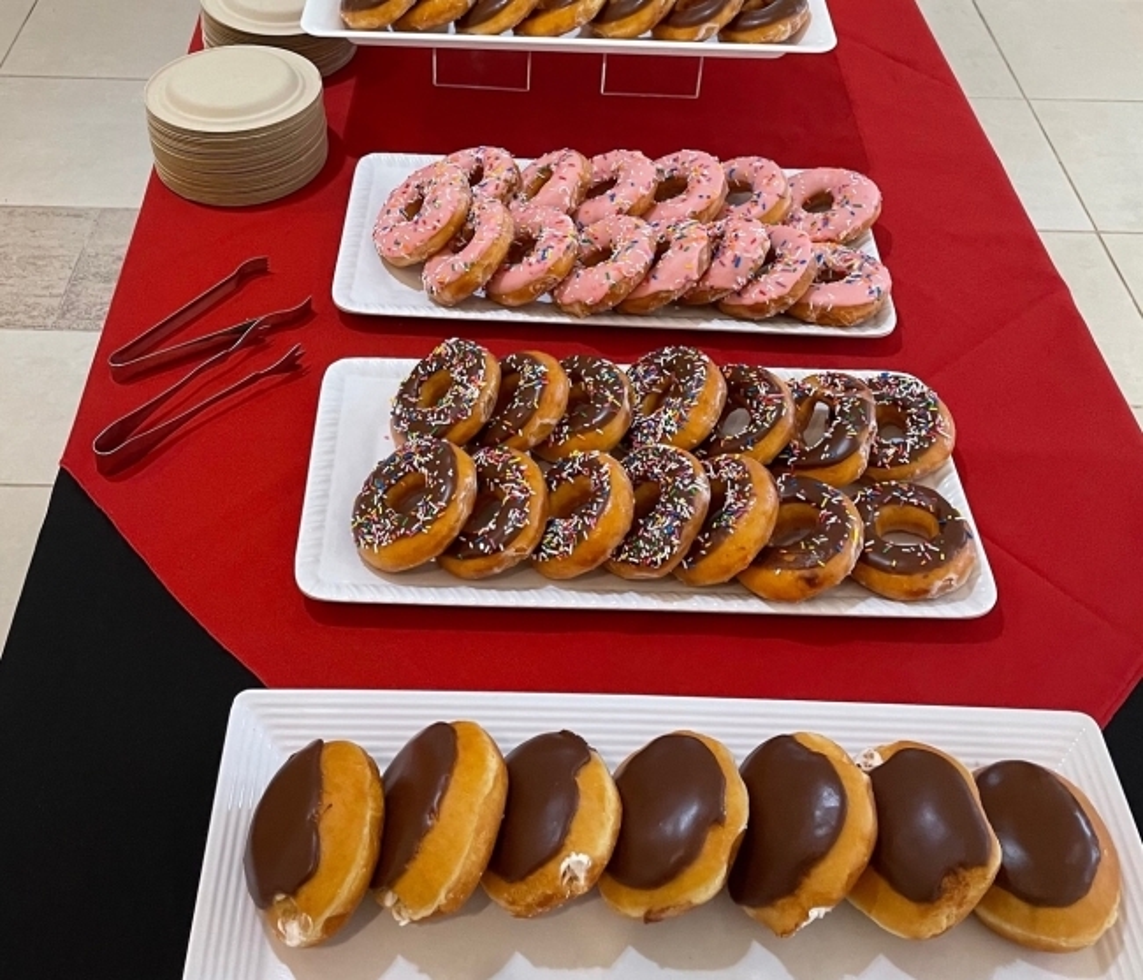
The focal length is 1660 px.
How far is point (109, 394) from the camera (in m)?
1.239
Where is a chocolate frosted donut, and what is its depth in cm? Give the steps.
Pixel: (925, 843)
Endpoints: (924, 745), (925, 938)
Apparent span = √((925 - 924)² + (938 - 745)²) = 193 px
Physical span ≈ 11.0 cm
Distance = focal length · physical span / apparent span = 1660 · 11.0 / 193 = 94.6 cm
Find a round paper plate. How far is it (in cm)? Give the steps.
Pixel: (232, 88)
Endpoints: (143, 97), (320, 80)
Apparent span = √((320 - 143)² + (97 - 80)²) = 178 px
Physical span ≈ 14.6 cm
Distance = focal length · physical span / apparent span = 1660 · 14.6 / 178 = 136.2 cm
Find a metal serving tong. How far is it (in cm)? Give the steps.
Pixel: (220, 342)
Endpoints: (94, 451), (310, 298)
Apparent span = √((310 - 94)² + (451 - 298)²) = 265 px
Physical span ≈ 20.0 cm
Distance = focal length · physical span / apparent span = 1660 · 20.0 / 265 = 125.3 cm
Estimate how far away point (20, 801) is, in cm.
101.7
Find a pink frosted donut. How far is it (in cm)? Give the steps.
Pixel: (470, 254)
Endpoints: (433, 301), (505, 208)
Apparent span = √((505 - 433)² + (301 - 208)²) = 118 px
Physical span ≈ 9.2 cm
Distance = focal length · physical span / apparent span = 1660 · 9.2 / 118 = 129.4 cm
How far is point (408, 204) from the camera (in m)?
1.358
